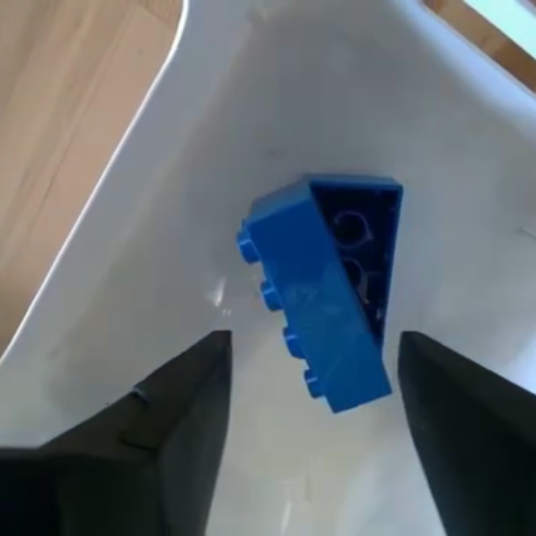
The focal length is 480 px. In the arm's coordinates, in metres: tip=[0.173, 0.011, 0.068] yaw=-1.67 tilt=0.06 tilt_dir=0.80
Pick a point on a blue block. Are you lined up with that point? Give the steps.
Blue block: pixel (320, 228)
Going straight down, the gripper lands at: (319, 310)
Offset right in the picture ≈ 0.001 m
Offset up in the picture ≈ 0.024 m
Picture right, in the arm's axes = (cos(yaw), sin(yaw)) = (cos(-1.67), sin(-1.67)) = (-0.099, -0.995)
Picture up, in the arm's axes = (-sin(yaw), cos(yaw)) = (0.995, -0.099)
Move = offset right × picture right + offset up × picture up = 0.001 × (-0.099, -0.995) + 0.024 × (0.995, -0.099) = (0.024, -0.003) m
New position = tip + move = (0.173, 0.011) + (0.024, -0.003) = (0.197, 0.008) m
Length of the move = √(0.024² + (-0.003)²) = 0.024 m
Lined up (within 0.02 m)? 0.024 ≥ 0.02, so no
